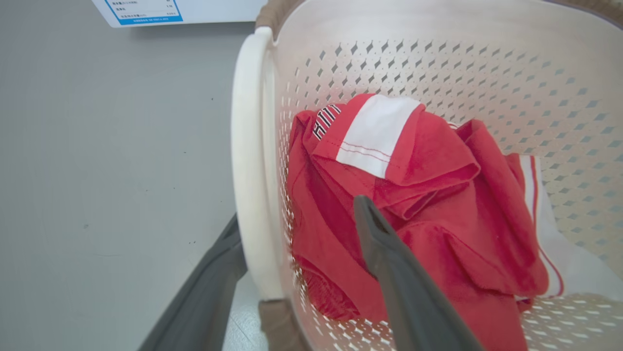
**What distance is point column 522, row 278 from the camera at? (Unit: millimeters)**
Looks like 158 millimeters.

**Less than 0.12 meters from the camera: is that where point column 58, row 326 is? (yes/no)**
no

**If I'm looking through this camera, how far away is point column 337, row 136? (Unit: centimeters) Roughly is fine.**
I'd say 19 centimeters.

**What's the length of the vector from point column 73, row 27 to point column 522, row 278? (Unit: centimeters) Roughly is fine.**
54 centimeters or so.

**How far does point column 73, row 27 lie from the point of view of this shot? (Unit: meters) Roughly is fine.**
Looks like 0.28 meters.

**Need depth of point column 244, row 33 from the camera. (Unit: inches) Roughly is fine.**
Depth: 12 inches.

